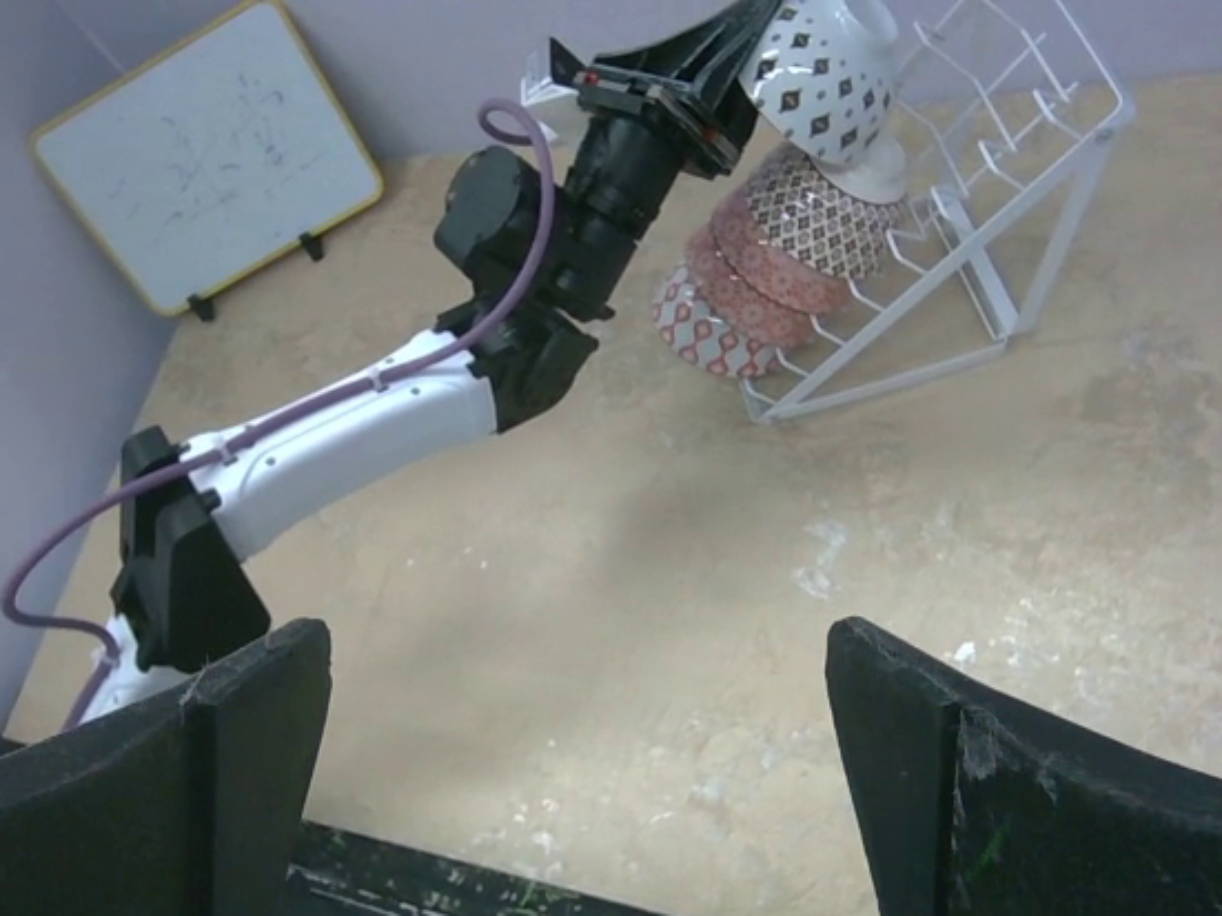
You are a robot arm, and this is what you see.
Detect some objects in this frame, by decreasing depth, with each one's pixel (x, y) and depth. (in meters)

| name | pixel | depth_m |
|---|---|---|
| small whiteboard | [207, 163] | 0.899 |
| white dish rack | [994, 114] | 0.688 |
| patterned bowl | [686, 322] | 0.637 |
| patterned bowl | [755, 316] | 0.607 |
| patterned bowl | [741, 240] | 0.583 |
| patterned bowl | [799, 211] | 0.552 |

